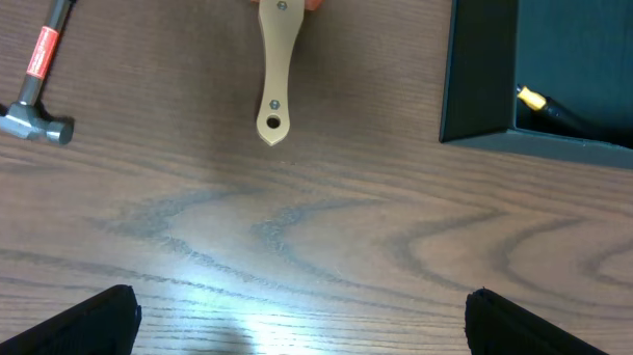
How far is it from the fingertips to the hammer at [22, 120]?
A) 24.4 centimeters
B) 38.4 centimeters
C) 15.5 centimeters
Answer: A
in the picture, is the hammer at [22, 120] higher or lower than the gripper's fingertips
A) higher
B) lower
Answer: A
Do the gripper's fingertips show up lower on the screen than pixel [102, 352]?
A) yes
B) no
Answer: B
